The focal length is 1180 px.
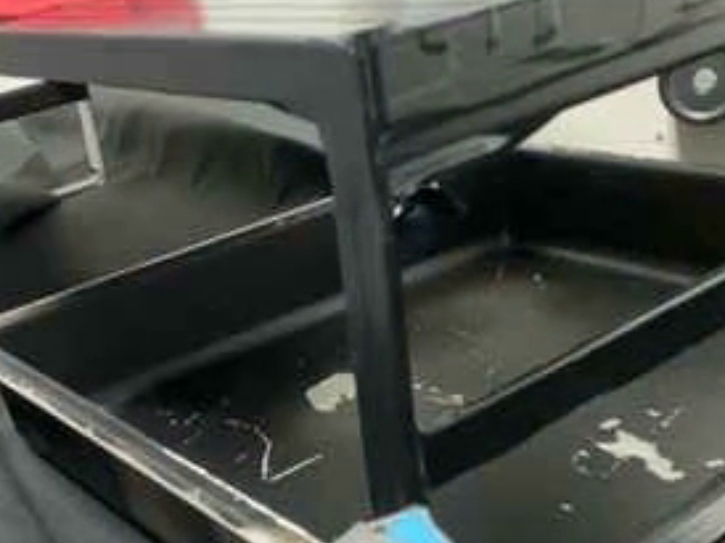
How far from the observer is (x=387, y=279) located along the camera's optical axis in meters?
0.229

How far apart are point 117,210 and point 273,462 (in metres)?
0.397

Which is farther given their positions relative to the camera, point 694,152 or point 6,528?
point 694,152

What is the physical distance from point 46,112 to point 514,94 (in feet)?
2.324

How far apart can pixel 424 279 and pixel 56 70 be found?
0.284 meters

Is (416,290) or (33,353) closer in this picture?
(33,353)

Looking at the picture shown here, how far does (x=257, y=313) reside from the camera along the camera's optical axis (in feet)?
1.678

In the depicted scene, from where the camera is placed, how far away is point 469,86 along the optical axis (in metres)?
0.231

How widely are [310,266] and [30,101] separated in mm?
396

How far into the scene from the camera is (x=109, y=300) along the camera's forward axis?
46.4cm

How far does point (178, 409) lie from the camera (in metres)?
0.456

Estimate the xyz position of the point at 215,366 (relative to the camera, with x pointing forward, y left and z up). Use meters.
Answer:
(0.489, 0.061, -0.039)

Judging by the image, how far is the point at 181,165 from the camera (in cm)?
80.9

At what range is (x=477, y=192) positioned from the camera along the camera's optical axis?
59.4 cm

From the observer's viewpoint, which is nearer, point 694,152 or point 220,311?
point 220,311

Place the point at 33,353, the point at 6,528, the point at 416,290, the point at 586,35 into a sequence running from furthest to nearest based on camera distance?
1. the point at 416,290
2. the point at 33,353
3. the point at 6,528
4. the point at 586,35

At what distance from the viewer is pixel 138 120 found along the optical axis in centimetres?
86.1

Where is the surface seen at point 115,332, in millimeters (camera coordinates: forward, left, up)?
(467, 99, -24)

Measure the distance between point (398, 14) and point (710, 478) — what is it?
0.204 metres

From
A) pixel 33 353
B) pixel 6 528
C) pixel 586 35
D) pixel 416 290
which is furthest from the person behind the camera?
pixel 416 290

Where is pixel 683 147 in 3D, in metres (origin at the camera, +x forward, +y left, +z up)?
(0.612, -0.156, 0.059)

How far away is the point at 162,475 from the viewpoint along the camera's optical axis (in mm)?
320

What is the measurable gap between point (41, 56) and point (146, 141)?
54.0 centimetres
